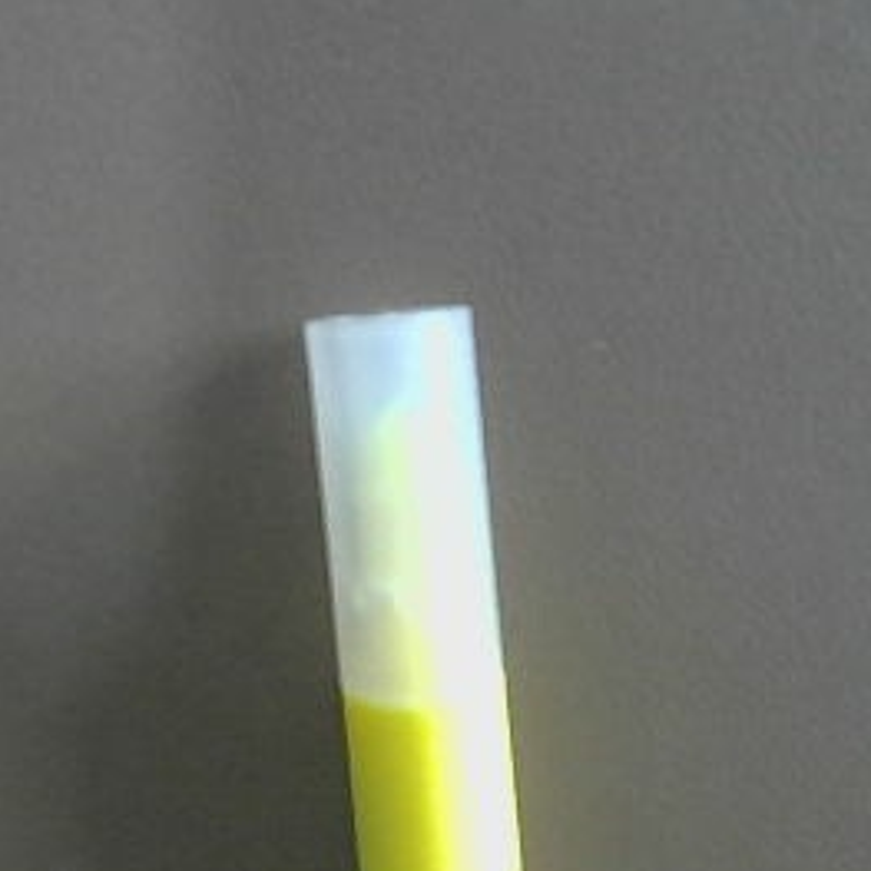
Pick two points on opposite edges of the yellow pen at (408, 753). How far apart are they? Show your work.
Actual size ≈ 1.5 cm
Edges: (353, 759), (508, 743)
Apparent size = √((508 − 353)² + (759 − 743)²) = 156 px
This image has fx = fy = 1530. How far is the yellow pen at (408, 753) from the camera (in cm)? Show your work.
Depth = focal length × actual size ÷ apparent size = 1530 × 1.5 ÷ 156 = 14.7 cm
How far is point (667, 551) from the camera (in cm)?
15.3
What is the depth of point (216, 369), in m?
0.152
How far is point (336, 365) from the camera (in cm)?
14.4
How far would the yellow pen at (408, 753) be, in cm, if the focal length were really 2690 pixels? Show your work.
Depth = focal length × actual size ÷ apparent size = 2690 × 1.5 ÷ 156 = 25.9 cm
